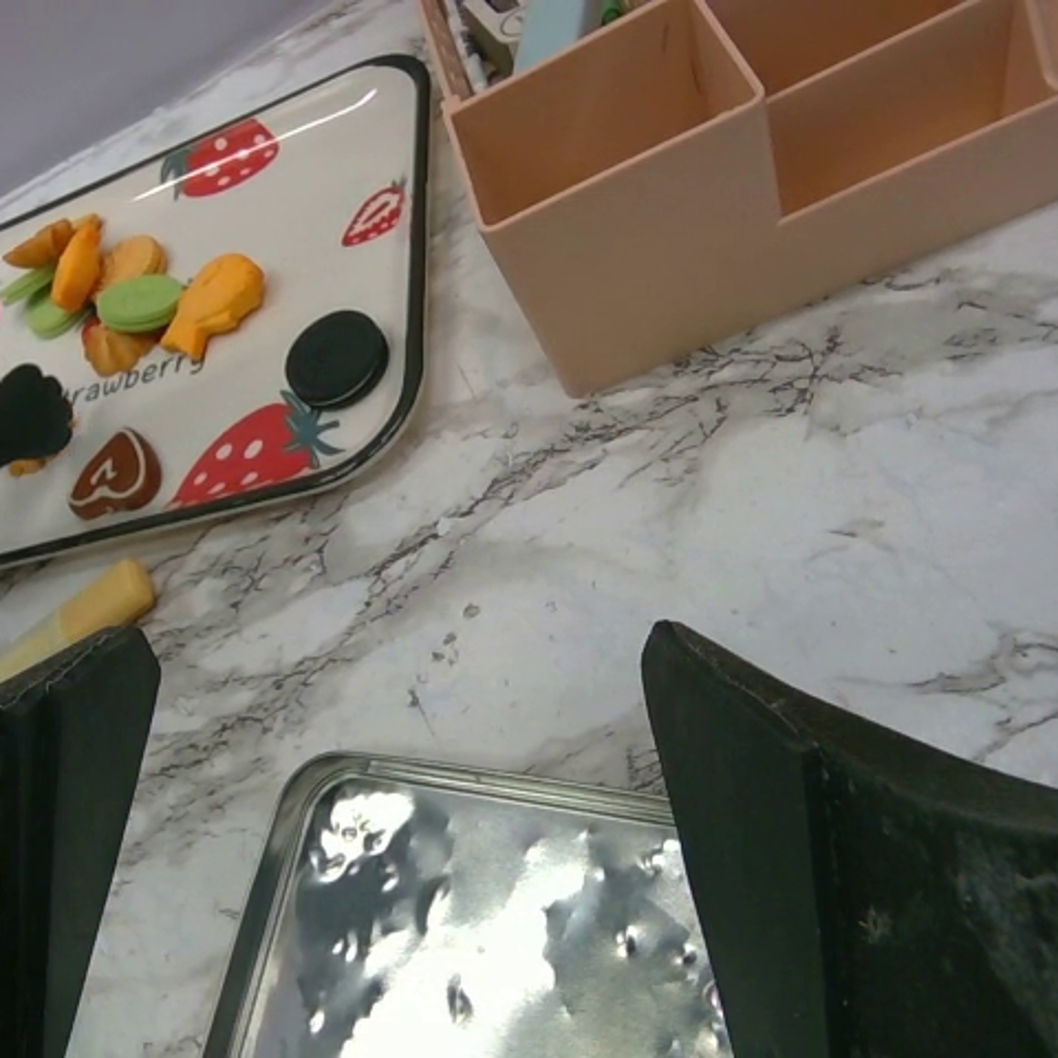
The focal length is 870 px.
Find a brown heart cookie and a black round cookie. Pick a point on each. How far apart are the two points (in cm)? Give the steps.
Brown heart cookie: pixel (120, 479), depth ≈ 39.2 cm
Black round cookie: pixel (336, 364), depth ≈ 36.2 cm
Difference across the image ≈ 11.1 cm
Depth difference = 39.2 - 36.2 = 3.0 cm
Straight-line distance = √(difference across the image² + depth difference²) = √(11.1² + 3.0²) = 11.5 cm
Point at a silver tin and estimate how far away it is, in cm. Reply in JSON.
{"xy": [452, 913], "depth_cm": 25.3}
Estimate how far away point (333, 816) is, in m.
0.28
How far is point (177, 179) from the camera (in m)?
0.51
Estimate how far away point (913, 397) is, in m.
0.26
